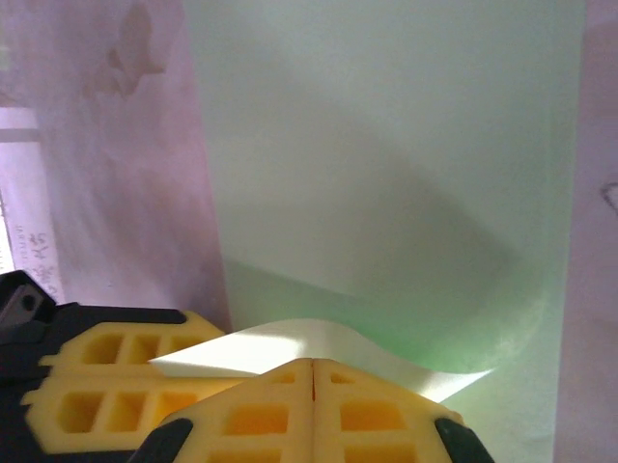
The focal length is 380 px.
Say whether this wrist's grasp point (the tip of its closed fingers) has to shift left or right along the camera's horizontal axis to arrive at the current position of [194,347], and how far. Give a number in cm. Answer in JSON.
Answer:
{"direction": "left", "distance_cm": 3.4}

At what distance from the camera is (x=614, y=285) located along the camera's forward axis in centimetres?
6.0

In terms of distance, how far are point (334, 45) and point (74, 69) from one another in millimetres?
160

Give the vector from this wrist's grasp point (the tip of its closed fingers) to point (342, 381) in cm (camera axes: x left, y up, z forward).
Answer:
(-0.6, 0.5, -1.3)

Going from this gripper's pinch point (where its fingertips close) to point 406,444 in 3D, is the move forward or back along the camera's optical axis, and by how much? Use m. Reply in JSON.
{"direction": "back", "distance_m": 0.035}

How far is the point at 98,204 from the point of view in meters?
0.200

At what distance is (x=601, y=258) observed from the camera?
60 mm

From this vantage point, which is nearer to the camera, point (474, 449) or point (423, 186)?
point (474, 449)

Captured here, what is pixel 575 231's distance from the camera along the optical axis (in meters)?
0.062

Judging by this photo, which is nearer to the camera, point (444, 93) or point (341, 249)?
point (444, 93)

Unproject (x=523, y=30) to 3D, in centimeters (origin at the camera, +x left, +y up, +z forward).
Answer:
(-3.4, 3.3, 6.0)

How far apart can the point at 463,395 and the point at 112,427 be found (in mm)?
86

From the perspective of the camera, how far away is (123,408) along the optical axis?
0.331ft

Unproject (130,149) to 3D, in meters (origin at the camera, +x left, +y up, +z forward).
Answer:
(0.076, 0.037, 0.161)

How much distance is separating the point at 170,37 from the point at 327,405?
12.2 centimetres

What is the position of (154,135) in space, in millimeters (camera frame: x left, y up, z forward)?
(59, 38, 145)

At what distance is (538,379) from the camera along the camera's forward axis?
0.070m

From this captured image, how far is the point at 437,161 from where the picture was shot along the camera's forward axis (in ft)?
0.244

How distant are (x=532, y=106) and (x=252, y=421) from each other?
7.5cm

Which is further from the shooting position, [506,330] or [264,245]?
[264,245]

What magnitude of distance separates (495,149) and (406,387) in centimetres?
5.2

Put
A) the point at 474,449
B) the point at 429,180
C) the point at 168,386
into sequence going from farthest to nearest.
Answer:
the point at 168,386 > the point at 429,180 > the point at 474,449

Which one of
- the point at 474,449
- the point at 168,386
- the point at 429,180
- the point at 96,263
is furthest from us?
the point at 96,263

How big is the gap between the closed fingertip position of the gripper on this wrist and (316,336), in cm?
1.0

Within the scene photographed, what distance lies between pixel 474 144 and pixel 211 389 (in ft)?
0.298

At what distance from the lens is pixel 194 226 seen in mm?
140

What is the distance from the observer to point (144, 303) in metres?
0.188
